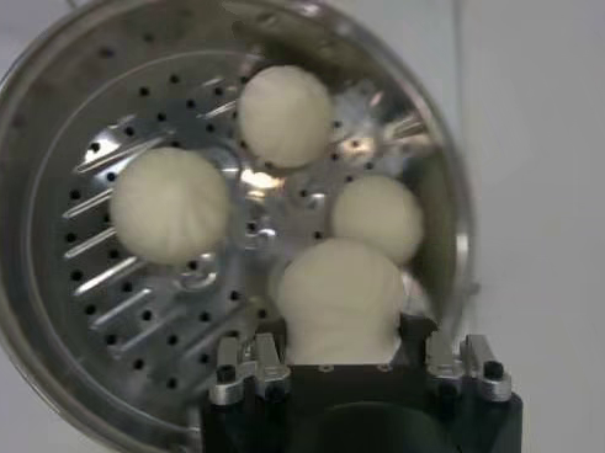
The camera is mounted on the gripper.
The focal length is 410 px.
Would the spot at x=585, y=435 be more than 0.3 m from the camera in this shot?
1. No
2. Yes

2.

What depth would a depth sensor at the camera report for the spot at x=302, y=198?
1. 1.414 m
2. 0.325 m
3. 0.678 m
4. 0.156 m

2.

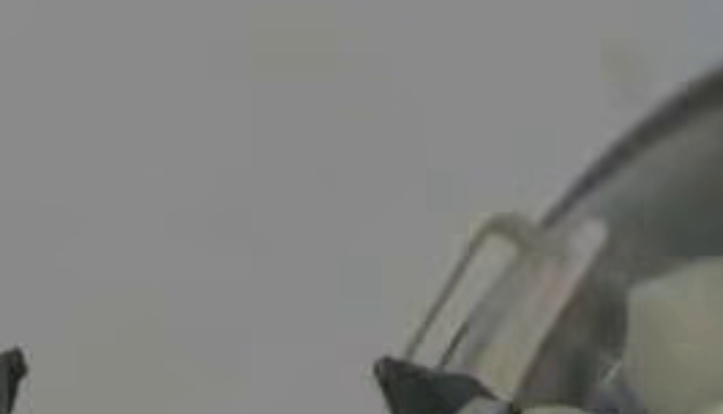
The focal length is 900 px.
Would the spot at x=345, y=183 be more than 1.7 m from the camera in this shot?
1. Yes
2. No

2.

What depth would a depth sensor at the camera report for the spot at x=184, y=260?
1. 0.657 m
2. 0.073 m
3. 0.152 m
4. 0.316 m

1.

